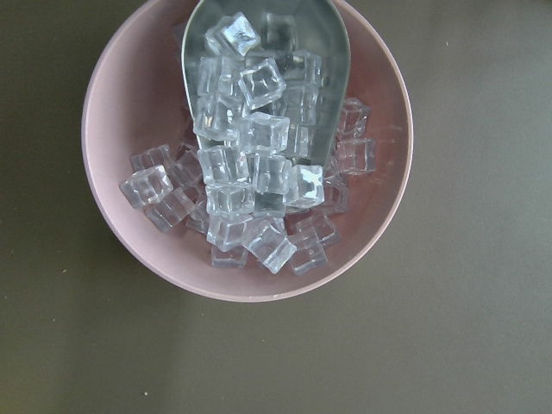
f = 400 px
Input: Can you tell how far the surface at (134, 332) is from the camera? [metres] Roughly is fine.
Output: 0.34
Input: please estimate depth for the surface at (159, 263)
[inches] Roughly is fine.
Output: 10
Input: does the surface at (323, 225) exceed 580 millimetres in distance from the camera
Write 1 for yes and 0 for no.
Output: 0
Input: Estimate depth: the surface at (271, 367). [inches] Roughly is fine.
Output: 14
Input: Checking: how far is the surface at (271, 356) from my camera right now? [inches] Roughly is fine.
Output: 14
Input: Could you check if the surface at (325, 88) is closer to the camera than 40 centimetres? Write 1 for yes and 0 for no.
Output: 1
